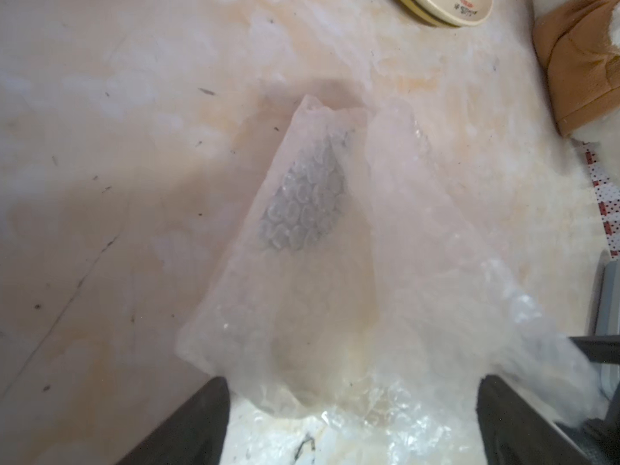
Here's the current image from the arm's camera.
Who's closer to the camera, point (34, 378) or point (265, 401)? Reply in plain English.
Between point (34, 378) and point (265, 401), the one closer to the camera is point (34, 378).
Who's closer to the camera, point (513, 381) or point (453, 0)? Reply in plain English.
Between point (513, 381) and point (453, 0), the one closer to the camera is point (513, 381).
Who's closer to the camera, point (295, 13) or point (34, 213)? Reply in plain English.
Between point (295, 13) and point (34, 213), the one closer to the camera is point (34, 213).
